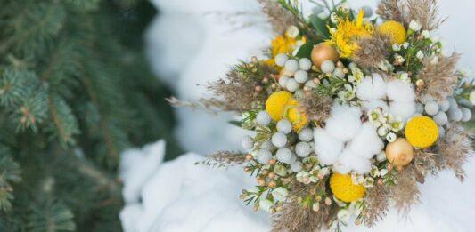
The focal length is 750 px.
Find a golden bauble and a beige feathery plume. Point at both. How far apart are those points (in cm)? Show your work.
Golden bauble: pixel (399, 152), depth ≈ 64.2 cm
Beige feathery plume: pixel (438, 76), depth ≈ 63.0 cm
Difference in the image plane ≈ 7.2 cm
Depth difference = 64.2 - 63.0 = 1.2 cm
Straight-line distance = √(difference in the image plane² + depth difference²) = √(7.2² + 1.2²) = 7.3 cm
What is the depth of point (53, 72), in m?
0.870
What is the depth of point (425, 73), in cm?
64.3
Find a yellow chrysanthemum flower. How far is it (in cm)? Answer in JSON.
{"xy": [349, 34], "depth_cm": 66.1}
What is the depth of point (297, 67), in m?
0.680
